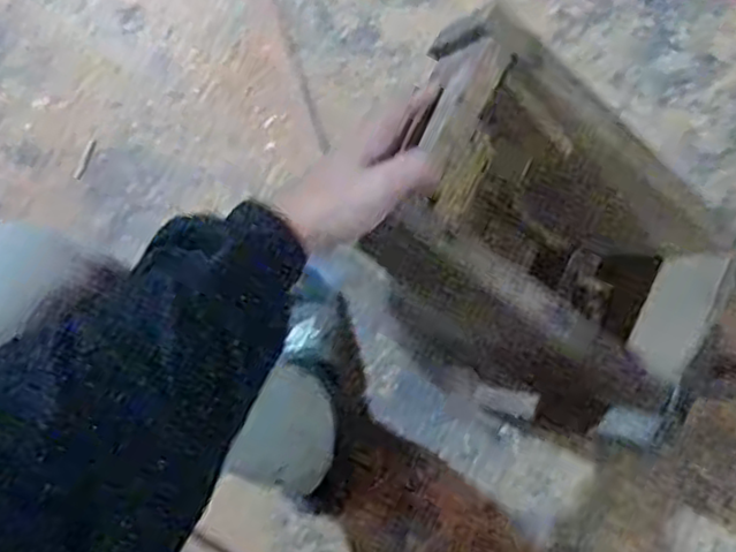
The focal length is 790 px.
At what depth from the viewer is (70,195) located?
3.121 ft

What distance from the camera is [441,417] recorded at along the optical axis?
0.79 m

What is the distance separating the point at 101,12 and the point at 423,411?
0.65 metres

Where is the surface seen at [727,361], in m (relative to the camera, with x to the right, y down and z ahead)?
(0.362, 0.085, 0.748)

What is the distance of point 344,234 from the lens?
0.45 metres

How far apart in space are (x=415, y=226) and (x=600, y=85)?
34.3cm

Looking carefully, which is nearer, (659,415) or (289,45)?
(659,415)

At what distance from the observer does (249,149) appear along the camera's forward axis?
0.93 m

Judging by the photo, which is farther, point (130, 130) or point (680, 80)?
point (130, 130)

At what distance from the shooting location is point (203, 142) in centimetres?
94.3

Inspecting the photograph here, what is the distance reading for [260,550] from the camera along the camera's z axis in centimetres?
77.9

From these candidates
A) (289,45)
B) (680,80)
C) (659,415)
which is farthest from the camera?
(289,45)

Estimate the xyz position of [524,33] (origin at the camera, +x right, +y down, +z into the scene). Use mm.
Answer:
(106, -161, 508)

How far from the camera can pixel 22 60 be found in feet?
3.38

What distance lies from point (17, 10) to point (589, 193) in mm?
785

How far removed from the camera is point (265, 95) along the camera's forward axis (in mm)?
953

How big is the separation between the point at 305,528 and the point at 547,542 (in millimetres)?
233

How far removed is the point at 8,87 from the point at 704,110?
834 mm

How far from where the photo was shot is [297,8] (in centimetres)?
97.9

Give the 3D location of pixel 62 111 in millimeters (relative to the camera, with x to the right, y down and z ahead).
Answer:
(-356, -199, 996)

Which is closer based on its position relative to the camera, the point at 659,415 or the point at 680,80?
the point at 659,415

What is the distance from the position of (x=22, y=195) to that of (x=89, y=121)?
0.371ft

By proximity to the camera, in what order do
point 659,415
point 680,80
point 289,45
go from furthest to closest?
point 289,45
point 680,80
point 659,415
